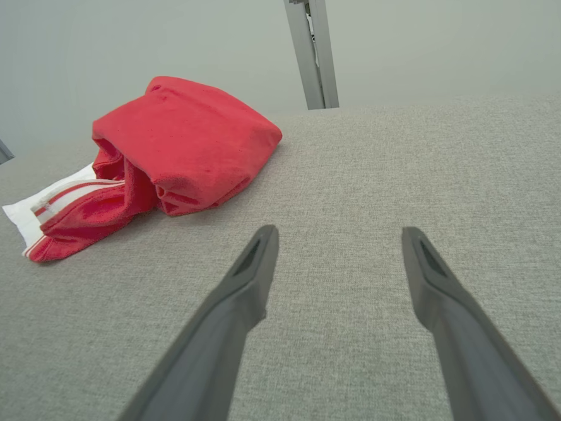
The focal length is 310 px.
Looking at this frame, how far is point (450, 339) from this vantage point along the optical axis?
64 millimetres

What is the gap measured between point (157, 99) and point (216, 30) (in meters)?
0.485

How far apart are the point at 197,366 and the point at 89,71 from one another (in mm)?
943

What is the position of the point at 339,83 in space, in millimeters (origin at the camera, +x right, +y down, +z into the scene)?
(131, -282, 679)

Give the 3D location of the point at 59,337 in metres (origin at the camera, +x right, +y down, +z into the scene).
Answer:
(-0.142, 0.083, 0.219)

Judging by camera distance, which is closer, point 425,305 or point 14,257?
point 425,305

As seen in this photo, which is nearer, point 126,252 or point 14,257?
point 126,252

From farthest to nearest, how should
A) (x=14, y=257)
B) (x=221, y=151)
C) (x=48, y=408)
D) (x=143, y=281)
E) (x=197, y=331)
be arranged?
(x=14, y=257)
(x=221, y=151)
(x=143, y=281)
(x=48, y=408)
(x=197, y=331)

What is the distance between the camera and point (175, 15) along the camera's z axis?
26.53 inches

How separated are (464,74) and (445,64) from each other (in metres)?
0.047

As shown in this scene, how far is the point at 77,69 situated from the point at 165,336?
2.818 feet

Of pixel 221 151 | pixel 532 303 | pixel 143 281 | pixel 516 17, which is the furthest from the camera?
pixel 516 17

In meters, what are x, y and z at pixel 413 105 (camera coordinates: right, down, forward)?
(0.161, -0.129, 0.362)

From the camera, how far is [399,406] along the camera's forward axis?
0.134 m

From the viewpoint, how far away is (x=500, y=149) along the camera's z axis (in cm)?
24.0

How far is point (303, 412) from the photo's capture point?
14.5 cm

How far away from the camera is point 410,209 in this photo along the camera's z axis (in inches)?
8.38

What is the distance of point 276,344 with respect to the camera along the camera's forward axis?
0.559ft

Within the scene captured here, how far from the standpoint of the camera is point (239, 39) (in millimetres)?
672

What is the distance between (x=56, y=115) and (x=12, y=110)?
0.141 m

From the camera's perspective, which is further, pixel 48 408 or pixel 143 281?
pixel 143 281

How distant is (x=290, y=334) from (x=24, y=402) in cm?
16.1

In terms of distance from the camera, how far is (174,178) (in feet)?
0.755
